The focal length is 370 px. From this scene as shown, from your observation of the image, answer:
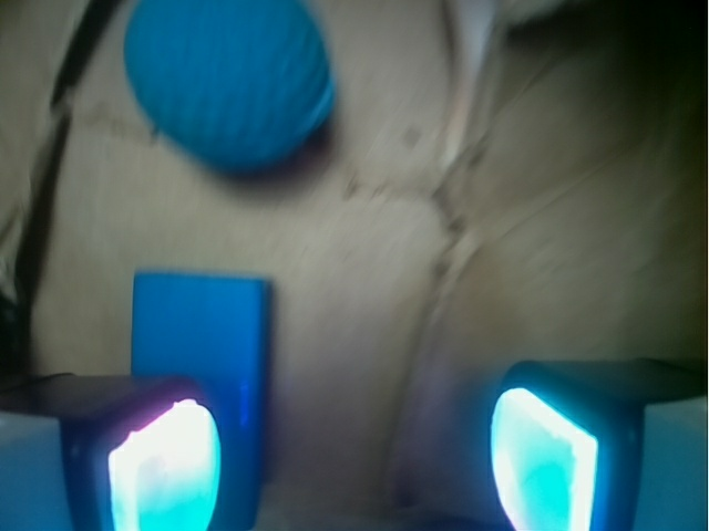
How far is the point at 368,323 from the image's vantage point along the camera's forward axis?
0.094 m

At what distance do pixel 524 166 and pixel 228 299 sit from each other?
0.079m

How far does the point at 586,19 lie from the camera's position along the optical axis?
0.274 feet

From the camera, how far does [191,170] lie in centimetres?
9.2

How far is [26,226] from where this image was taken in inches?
3.38

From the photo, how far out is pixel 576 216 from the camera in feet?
0.302

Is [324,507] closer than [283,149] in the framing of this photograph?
No

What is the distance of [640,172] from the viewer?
91 millimetres

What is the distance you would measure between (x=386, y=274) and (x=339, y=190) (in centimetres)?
2.4

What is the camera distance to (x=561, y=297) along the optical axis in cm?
9.3

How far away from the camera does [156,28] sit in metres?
0.057

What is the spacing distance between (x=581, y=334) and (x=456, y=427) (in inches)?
1.62

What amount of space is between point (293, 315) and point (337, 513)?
0.055 m

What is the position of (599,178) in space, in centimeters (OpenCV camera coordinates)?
(6.9, -2.4, 9.1)

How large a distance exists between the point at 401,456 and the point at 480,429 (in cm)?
2.2

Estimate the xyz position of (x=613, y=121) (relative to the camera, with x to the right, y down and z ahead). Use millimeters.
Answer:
(72, -39, 89)

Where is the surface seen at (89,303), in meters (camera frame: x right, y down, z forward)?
(-0.065, 0.009, 0.092)

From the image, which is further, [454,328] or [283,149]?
[454,328]

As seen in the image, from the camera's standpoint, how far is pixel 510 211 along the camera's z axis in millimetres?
91

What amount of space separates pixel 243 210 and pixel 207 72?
0.039m

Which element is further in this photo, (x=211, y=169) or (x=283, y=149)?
(x=211, y=169)
